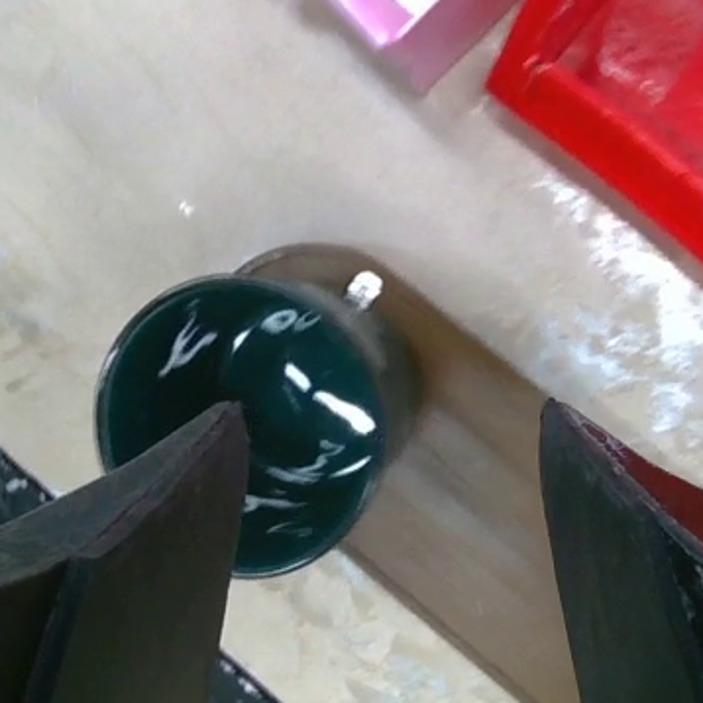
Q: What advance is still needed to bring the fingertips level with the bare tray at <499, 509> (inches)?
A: Approx. 2.1in.
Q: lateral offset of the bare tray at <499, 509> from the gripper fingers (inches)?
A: 1.6in right.
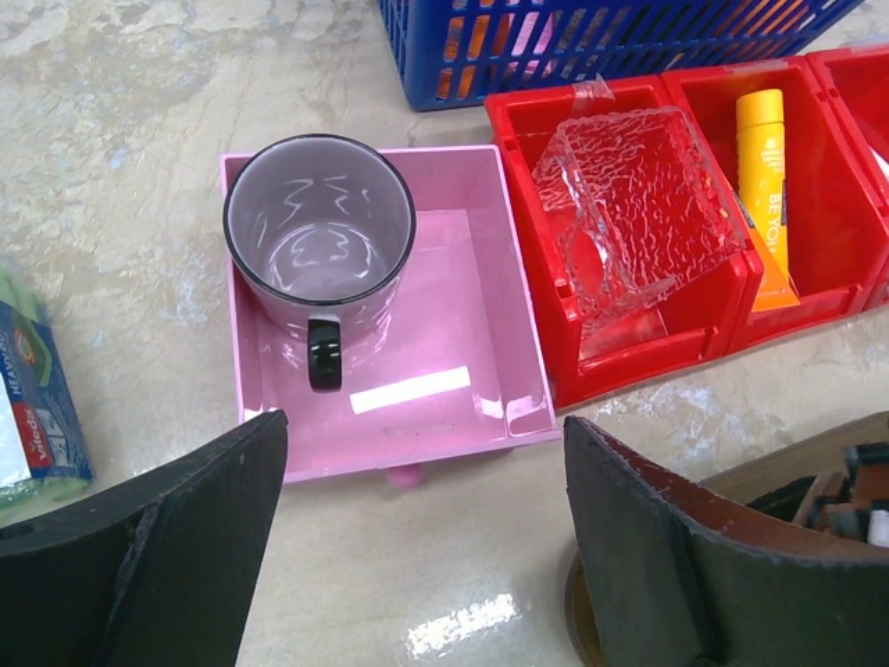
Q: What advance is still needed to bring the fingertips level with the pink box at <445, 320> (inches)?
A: Approx. 6.2in.
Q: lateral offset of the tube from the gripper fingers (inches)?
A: 8.9in right.
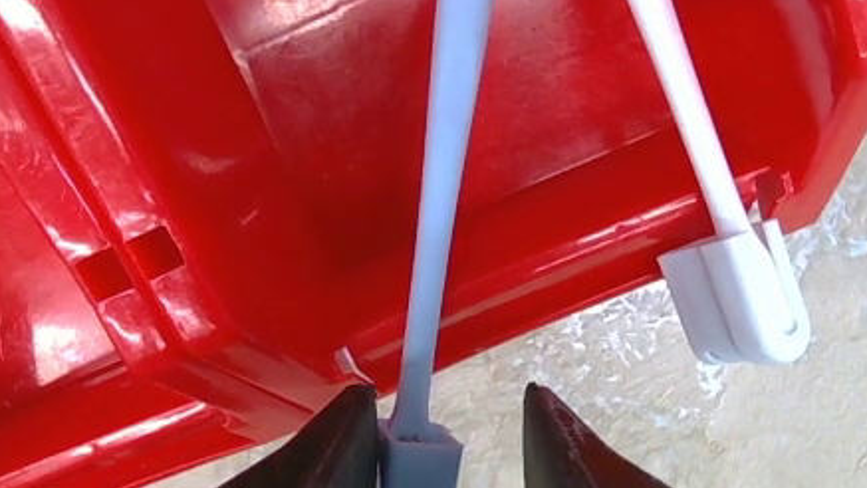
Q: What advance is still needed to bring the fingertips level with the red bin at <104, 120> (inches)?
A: Approx. 0.4in.
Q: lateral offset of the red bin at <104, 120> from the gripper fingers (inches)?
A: 1.9in left.
